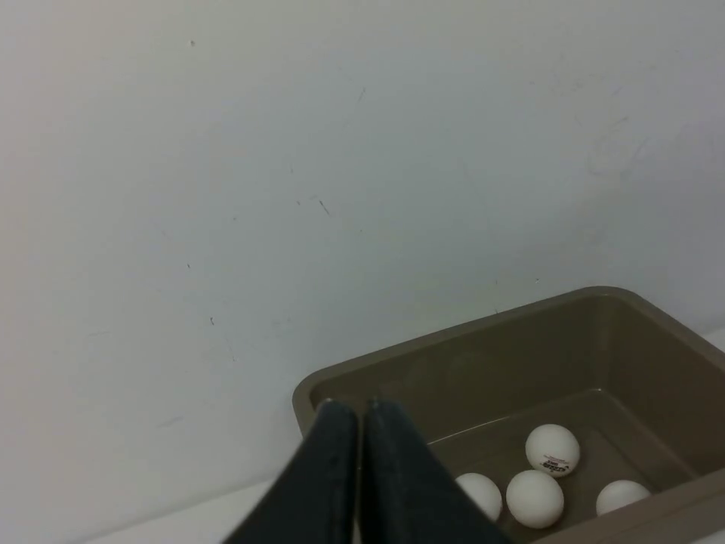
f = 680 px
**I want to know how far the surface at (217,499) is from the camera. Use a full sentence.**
The surface at (217,499) lies at roughly 56.2 centimeters from the camera.

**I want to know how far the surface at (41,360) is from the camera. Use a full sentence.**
The surface at (41,360) lies at roughly 47.8 centimeters from the camera.

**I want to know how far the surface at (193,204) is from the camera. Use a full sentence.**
The surface at (193,204) lies at roughly 46.7 centimeters from the camera.

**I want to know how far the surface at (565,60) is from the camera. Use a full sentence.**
The surface at (565,60) lies at roughly 51.0 centimeters from the camera.

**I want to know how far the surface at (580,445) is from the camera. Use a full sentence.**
The surface at (580,445) lies at roughly 56.3 centimeters from the camera.

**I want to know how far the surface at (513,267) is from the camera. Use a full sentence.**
The surface at (513,267) lies at roughly 57.5 centimeters from the camera.

